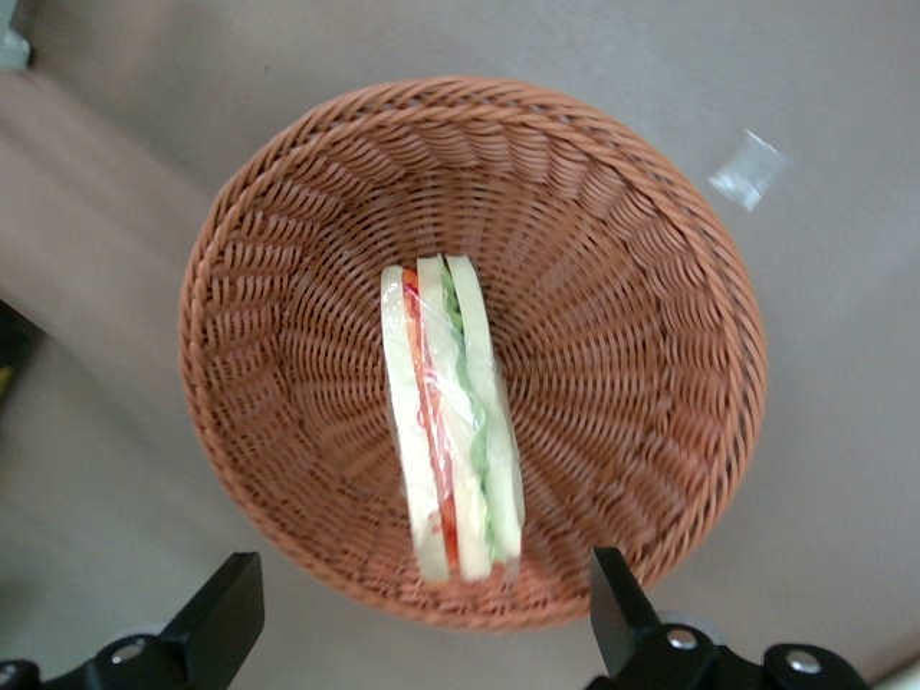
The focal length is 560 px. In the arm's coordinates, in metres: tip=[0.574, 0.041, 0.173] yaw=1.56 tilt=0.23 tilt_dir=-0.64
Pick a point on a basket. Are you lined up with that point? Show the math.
Basket: pixel (646, 259)
Going straight down, the gripper lands at: (464, 400)
Error right in the image ≈ 0.084 m
Error up in the image ≈ 0.052 m
Image right, in the arm's axes = (cos(yaw), sin(yaw)) = (cos(1.56), sin(1.56)) = (0.011, 1.000)
Image up, in the arm's axes = (-sin(yaw), cos(yaw)) = (-1.000, 0.011)
Move = error right × image right + error up × image up = 0.084 × (0.011, 1.000) + 0.052 × (-1.000, 0.011) = (-0.051, 0.085) m
Goal = tip + move = (0.574, 0.041) + (-0.051, 0.085) = (0.523, 0.126) m
Distance to move = √((-0.051)² + 0.085²) = 0.099 m
Lined up (within 0.02 m)? 0.099 ≥ 0.02, so no
